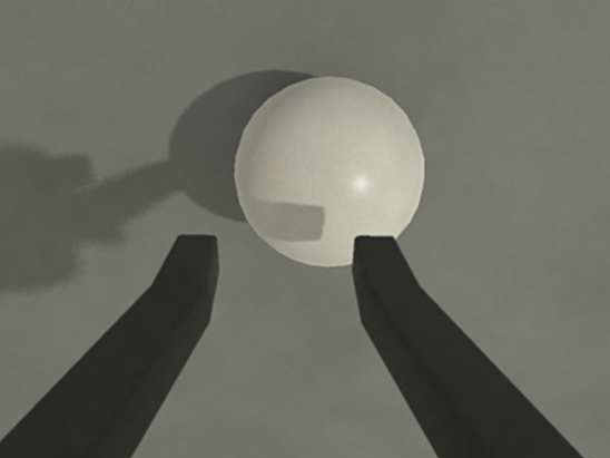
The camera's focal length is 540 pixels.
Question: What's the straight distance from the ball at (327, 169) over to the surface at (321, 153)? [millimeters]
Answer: 5 mm

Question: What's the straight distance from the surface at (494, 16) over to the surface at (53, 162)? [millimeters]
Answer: 159 mm

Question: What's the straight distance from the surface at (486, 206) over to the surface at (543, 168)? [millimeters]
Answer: 23 mm

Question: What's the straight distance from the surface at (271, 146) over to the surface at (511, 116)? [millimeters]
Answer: 91 mm

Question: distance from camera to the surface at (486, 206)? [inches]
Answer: 8.0 in

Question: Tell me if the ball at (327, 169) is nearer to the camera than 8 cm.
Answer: no

